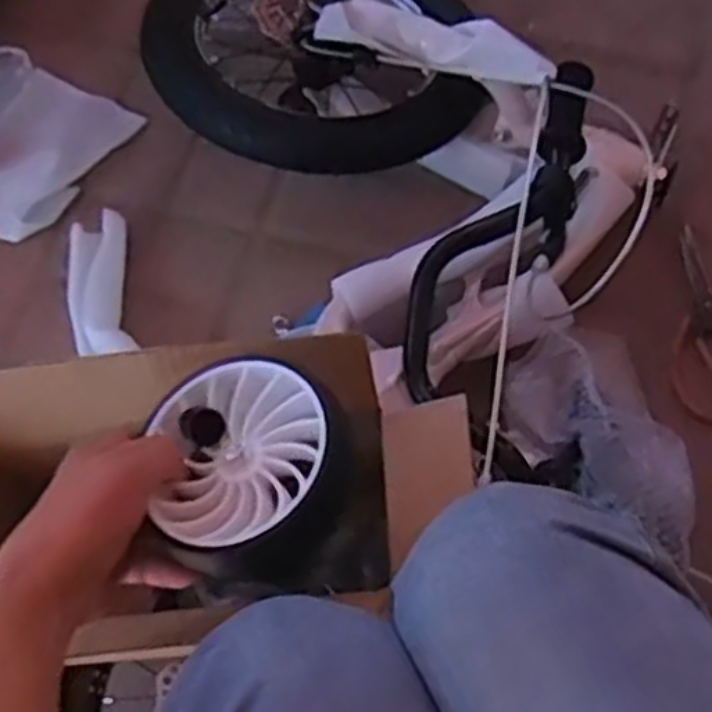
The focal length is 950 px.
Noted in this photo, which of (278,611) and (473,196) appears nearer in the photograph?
(278,611)

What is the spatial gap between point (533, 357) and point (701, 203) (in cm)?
27.6

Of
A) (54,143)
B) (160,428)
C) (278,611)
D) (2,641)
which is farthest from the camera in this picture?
(54,143)

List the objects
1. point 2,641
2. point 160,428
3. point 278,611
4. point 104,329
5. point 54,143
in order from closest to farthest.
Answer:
1. point 2,641
2. point 278,611
3. point 160,428
4. point 104,329
5. point 54,143

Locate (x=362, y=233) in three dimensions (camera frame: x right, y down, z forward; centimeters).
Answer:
(0.8, -12.2, 97.0)

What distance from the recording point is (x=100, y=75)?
1.076 meters

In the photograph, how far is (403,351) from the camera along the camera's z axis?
0.799 meters

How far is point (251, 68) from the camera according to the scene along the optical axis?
3.268ft

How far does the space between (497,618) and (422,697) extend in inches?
2.08

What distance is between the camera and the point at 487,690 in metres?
0.372

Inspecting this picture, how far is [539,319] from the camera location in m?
0.831

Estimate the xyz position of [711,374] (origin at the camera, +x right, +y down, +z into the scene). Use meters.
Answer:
(0.333, 0.017, 0.873)

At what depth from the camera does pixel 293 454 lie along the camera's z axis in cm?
46.4

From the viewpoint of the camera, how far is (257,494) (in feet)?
1.513

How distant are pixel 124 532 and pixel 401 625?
5.21 inches

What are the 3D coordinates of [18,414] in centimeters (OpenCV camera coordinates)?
(-19.7, 3.5, 57.7)

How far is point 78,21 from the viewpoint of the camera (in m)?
1.090

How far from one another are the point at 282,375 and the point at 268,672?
0.152 metres

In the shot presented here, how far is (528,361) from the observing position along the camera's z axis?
832 millimetres

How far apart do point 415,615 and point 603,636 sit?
82mm

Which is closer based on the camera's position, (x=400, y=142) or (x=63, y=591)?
(x=63, y=591)

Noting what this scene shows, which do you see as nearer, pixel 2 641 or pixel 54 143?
pixel 2 641

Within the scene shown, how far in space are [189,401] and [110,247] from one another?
20.31 inches
